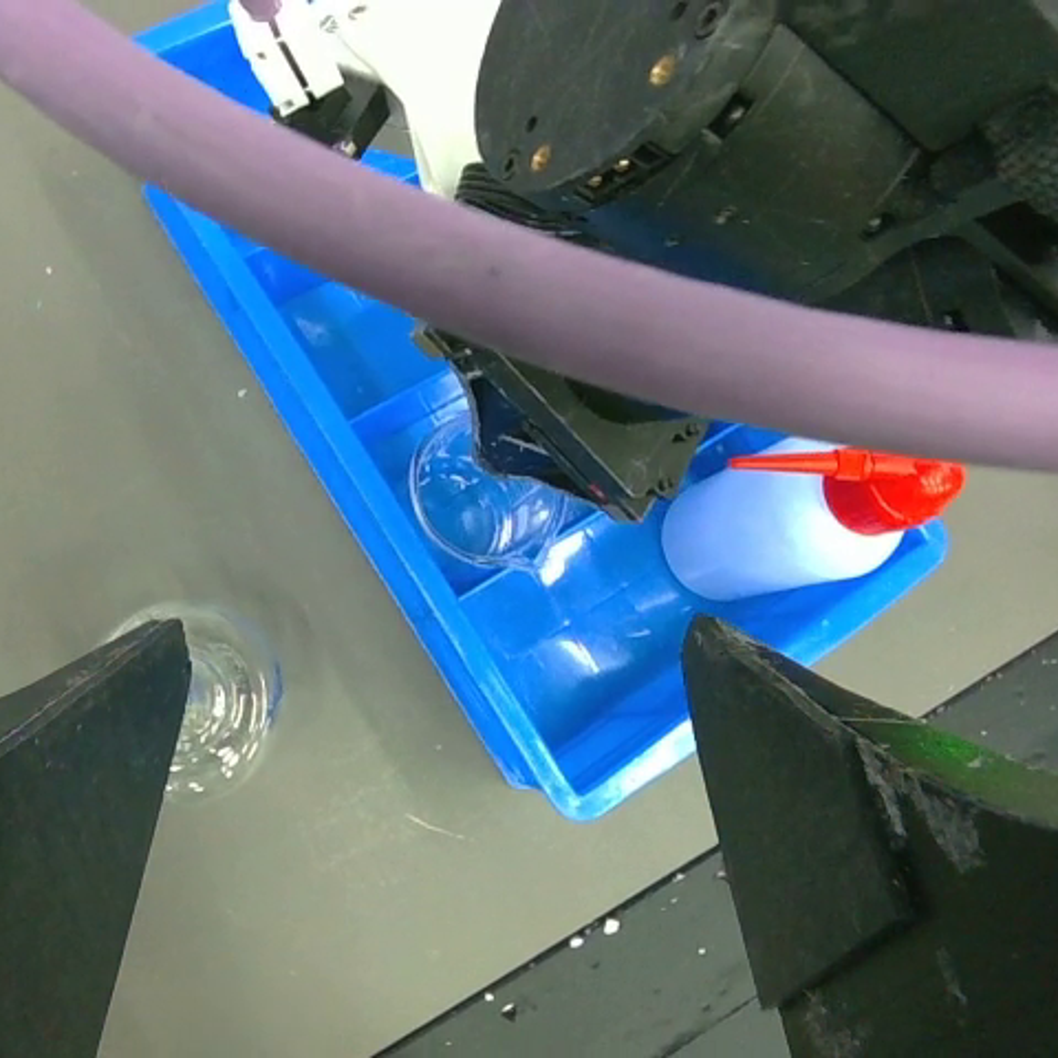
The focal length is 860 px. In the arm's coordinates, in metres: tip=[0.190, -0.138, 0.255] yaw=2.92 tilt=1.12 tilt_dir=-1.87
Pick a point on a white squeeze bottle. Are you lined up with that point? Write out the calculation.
White squeeze bottle: at (807, 512)
Where the gripper would land if lowered straight down: (351, 702)
Offset right in the image ≈ 0.157 m
Offset up in the image ≈ 0.063 m
Image right, in the arm's axes = (cos(yaw), sin(yaw)) = (cos(2.92), sin(2.92)) = (-0.976, 0.220)
Image up, in the arm's axes = (-sin(yaw), cos(yaw)) = (-0.220, -0.976)
Move = offset right × image right + offset up × image up = 0.157 × (-0.976, 0.220) + 0.063 × (-0.220, -0.976) = (-0.167, -0.027) m
New position = tip + move = (0.190, -0.138) + (-0.167, -0.027) = (0.023, -0.165) m
Length of the move = √((-0.167)² + (-0.027)²) = 0.169 m
Lined up (within 0.02 m)? 0.169 ≥ 0.02, so no
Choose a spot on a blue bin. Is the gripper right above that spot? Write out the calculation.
Blue bin: at (558, 655)
Where the gripper would land if lowered straight down: (351, 702)
Offset right in the image ≈ 0.095 m
Offset up in the image ≈ 0.021 m
Image right, in the arm's axes = (cos(yaw), sin(yaw)) = (cos(2.92), sin(2.92)) = (-0.976, 0.220)
Image up, in the arm's axes = (-sin(yaw), cos(yaw)) = (-0.220, -0.976)
Move = offset right × image right + offset up × image up = 0.095 × (-0.976, 0.220) + 0.021 × (-0.220, -0.976) = (-0.097, 0.000) m
New position = tip + move = (0.190, -0.138) + (-0.097, 0.000) = (0.093, -0.138) m
Length of the move = √((-0.097)² + 0.000²) = 0.097 m
Lined up (within 0.02 m)? 0.097 ≥ 0.02, so no
